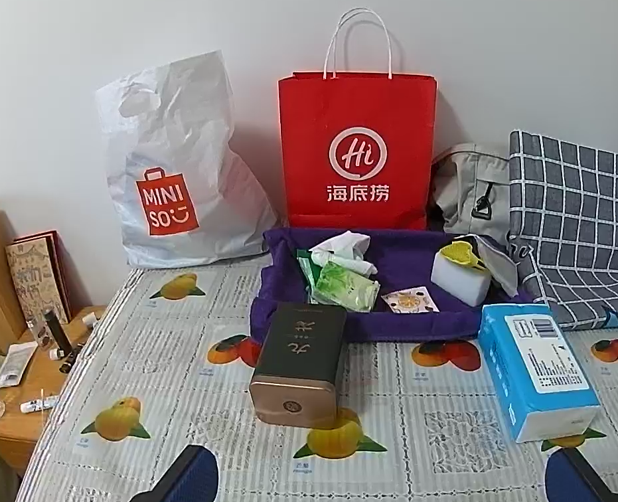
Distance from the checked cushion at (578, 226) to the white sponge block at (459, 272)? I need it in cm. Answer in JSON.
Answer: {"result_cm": 25}
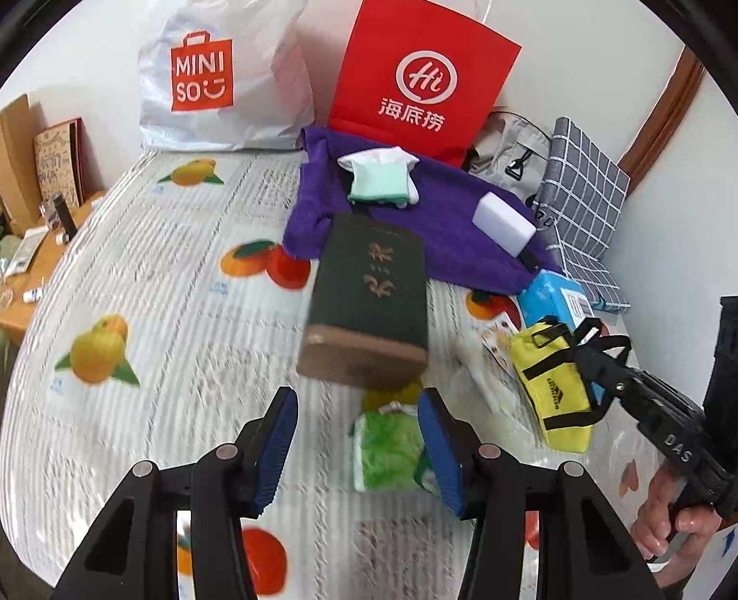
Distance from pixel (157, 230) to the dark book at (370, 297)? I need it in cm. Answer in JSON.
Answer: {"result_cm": 23}
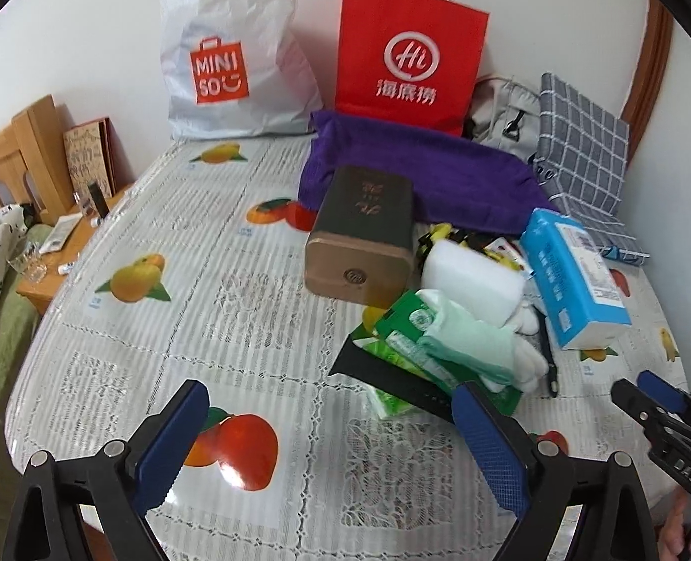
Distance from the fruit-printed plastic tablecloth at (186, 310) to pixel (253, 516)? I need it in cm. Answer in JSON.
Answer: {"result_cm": 17}
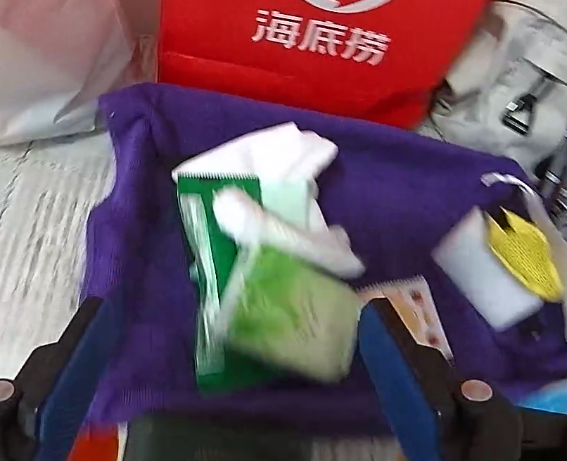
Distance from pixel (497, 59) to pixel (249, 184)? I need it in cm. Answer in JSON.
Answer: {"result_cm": 25}
